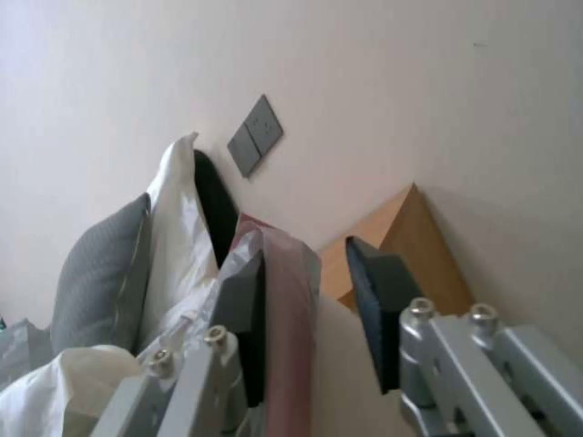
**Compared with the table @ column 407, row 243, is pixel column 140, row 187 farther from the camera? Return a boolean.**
True

